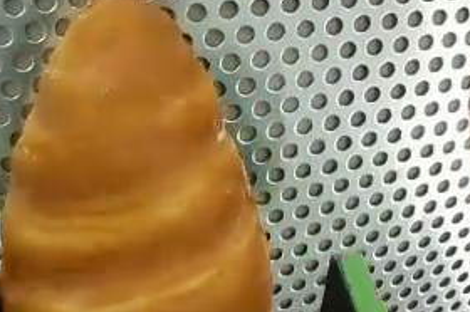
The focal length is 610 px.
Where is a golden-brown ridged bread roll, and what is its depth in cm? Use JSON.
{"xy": [135, 279], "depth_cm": 12.5}
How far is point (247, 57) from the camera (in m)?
0.15
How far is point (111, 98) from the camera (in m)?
0.12
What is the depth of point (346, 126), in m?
0.17
